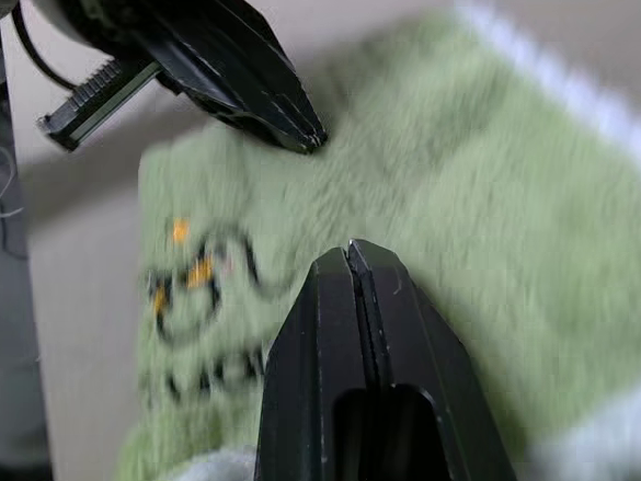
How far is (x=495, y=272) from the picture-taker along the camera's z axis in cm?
8.8

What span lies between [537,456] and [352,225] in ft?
0.197

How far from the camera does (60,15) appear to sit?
0.382ft

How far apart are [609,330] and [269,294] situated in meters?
0.071

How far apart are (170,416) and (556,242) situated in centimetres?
9.5

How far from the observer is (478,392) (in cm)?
6.2

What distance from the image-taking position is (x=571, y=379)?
7.6 cm

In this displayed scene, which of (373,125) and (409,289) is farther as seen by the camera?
(373,125)

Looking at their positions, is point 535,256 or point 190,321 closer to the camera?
point 535,256

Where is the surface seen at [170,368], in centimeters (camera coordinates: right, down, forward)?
(-4.0, 3.5, 11.6)

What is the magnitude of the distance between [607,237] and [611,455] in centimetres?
4.0

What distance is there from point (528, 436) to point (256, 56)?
0.357ft

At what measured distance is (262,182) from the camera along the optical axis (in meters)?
0.129

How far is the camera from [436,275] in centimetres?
9.3

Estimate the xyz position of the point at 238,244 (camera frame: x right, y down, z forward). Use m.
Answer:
(-0.023, 0.001, 0.121)

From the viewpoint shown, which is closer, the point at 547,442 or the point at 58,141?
the point at 547,442

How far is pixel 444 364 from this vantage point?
64mm

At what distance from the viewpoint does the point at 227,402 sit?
0.097 meters

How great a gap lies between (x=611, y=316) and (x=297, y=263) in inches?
2.59

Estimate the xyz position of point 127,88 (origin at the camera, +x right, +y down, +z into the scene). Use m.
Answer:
(-0.060, -0.047, 0.132)

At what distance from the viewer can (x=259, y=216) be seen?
0.124 metres
